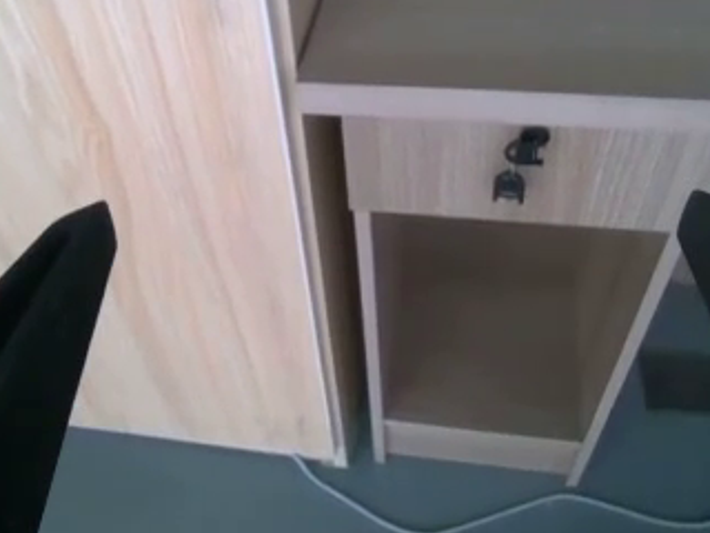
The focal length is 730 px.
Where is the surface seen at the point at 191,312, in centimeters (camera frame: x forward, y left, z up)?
(71.9, 15.9, -4.5)

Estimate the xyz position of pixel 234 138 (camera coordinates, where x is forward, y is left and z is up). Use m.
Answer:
(0.540, 0.088, 0.095)

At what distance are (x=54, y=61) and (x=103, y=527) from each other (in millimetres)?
675

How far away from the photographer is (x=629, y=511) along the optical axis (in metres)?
0.970

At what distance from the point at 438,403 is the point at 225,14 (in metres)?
0.619

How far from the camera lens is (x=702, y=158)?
519 mm

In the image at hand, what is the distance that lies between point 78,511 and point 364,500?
1.254ft

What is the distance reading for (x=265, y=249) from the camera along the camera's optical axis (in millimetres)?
633

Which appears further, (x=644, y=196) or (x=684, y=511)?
(x=684, y=511)

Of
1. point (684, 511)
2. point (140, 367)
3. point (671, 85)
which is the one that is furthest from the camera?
point (684, 511)

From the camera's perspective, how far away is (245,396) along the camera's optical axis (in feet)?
2.747

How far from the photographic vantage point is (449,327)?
3.285ft

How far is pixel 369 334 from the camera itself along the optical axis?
2.479ft

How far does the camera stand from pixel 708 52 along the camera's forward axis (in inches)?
19.68

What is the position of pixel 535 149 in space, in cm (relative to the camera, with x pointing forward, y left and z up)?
(51.3, -12.8, 8.2)

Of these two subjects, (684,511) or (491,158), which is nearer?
(491,158)

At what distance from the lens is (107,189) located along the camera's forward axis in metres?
0.599

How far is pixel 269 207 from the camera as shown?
593 mm

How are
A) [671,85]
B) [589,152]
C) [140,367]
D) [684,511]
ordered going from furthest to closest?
[684,511], [140,367], [589,152], [671,85]

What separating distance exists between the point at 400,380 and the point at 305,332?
276mm

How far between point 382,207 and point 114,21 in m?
0.248

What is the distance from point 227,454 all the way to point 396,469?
0.234 metres
